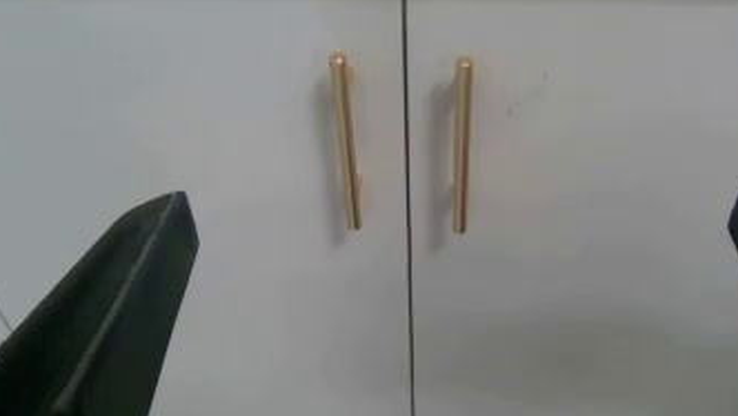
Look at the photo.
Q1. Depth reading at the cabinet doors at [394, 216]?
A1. 584 mm

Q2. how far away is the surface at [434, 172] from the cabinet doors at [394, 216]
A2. 57 mm

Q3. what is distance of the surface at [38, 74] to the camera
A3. 526 mm

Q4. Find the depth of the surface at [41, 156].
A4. 581 mm

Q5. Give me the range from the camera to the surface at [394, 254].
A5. 615 mm

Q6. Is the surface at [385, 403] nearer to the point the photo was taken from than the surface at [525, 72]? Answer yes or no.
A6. no

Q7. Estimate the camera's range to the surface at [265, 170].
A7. 564 mm

